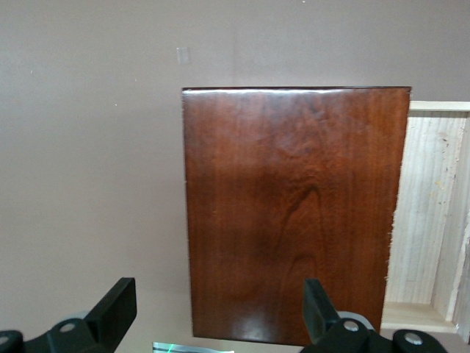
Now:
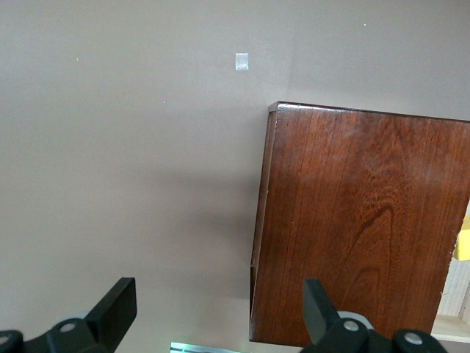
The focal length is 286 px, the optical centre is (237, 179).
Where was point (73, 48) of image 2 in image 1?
[26, 62]
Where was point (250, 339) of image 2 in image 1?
[194, 334]
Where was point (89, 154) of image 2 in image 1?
[54, 162]
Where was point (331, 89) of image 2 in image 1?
[277, 73]
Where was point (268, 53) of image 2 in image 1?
[208, 44]
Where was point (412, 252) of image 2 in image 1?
[347, 235]
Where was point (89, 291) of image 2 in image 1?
[70, 295]
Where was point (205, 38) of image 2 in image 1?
[146, 37]
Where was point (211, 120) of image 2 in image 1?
[161, 117]
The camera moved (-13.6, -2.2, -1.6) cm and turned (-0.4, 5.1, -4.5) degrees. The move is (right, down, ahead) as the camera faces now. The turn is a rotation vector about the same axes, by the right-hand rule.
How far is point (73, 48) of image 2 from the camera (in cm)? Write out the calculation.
Same point in image 1: (26, 62)
Lens distortion: small
Corrected for the turn = (26, 62) rotated by (0.4, -5.1, 4.5) degrees = (-6, 32)
Shift in x = -6 − 73 = -79 px
Pixels from centre = -6 − 237 = -243 px
Depth = (focal length × move right − pixels from centre × move ahead) ÷ shift = (286 × (-13.6) − (-243) × (-1.6)) ÷ (-79) = (-3889.6 − 388.8) ÷ (-79) = -4278.4 ÷ (-79) = 54.2 cm
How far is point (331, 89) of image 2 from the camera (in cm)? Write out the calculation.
Same point in image 1: (277, 73)
Lens distortion: small
Corrected for the turn = (277, 73) rotated by (0.4, -5.1, 4.5) degrees = (260, 74)
Shift in x = 260 − 331 = -71 px
Pixels from centre = 260 − 237 = 23 px
Depth = (focal length × move right − pixels from centre × move ahead) ÷ shift = (286 × (-13.6) − 23 × (-1.6)) ÷ (-71) = (-3889.6 − (-36.8)) ÷ (-71) = -3852.8 ÷ (-71) = 54.3 cm
